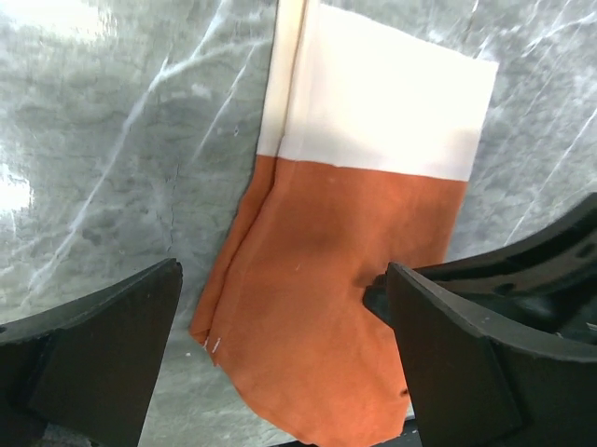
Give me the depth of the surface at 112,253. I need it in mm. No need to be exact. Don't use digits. one hundred sixty-four millimetres
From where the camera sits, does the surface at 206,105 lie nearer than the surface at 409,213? yes
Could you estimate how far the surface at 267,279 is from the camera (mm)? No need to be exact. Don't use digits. two hundred three millimetres
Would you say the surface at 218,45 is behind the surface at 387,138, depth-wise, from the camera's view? no
